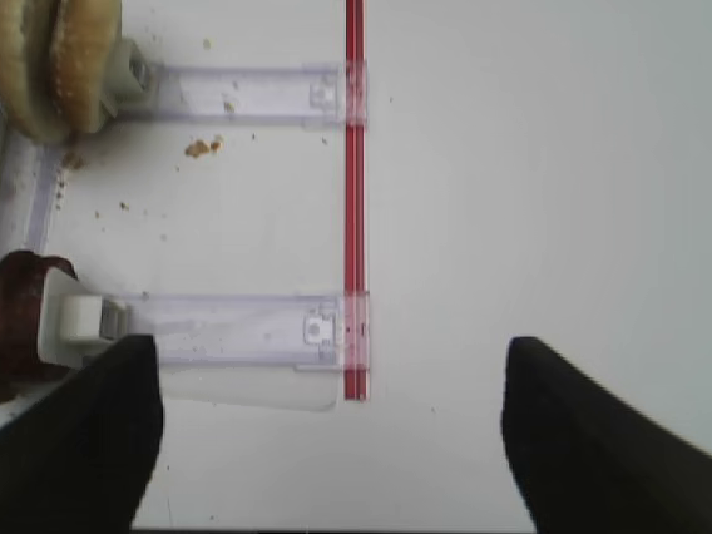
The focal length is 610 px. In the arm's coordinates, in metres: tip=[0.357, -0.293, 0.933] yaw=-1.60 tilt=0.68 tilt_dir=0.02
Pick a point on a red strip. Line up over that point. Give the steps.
Red strip: at (356, 374)
Spot straight below the gripper: (341, 394)
Error right in the image ≈ 0.008 m
Error up in the image ≈ 0.009 m
Image right, in the arm's axes = (cos(yaw), sin(yaw)) = (cos(-1.60), sin(-1.60)) = (-0.029, -1.000)
Image up, in the arm's axes = (-sin(yaw), cos(yaw)) = (1.000, -0.029)
Move = error right × image right + error up × image up = 0.008 × (-0.029, -1.000) + 0.009 × (1.000, -0.029) = (0.009, -0.008) m
Target = tip + move = (0.357, -0.293) + (0.009, -0.008) = (0.366, -0.301) m
Distance to move = √(0.009² + (-0.008)²) = 0.012 m
Lined up to begin with (within 0.02 m)? 0.012 < 0.02, so yes
